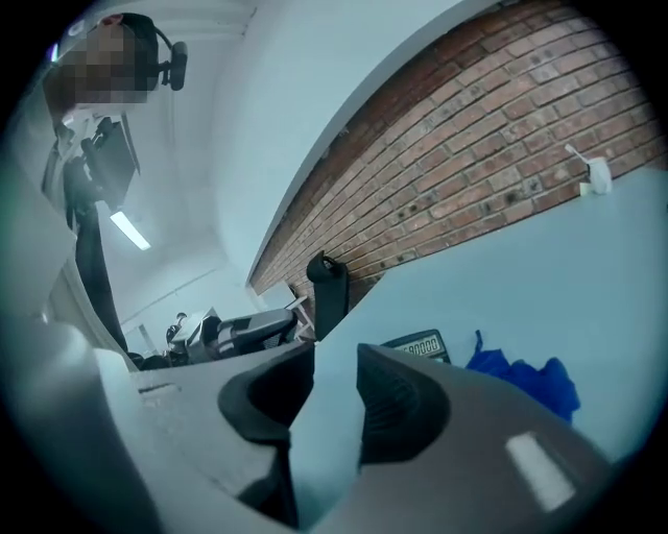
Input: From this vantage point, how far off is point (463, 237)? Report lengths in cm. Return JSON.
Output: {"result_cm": 49.6}
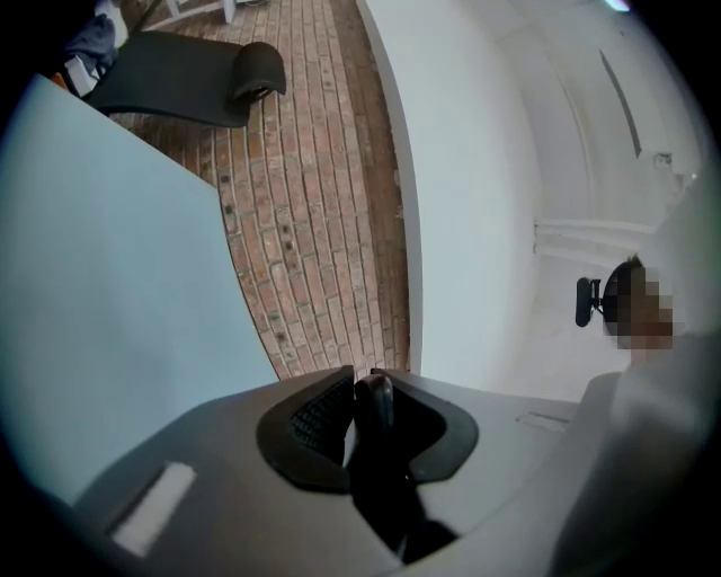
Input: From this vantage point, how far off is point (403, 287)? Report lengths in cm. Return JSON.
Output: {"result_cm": 80.1}
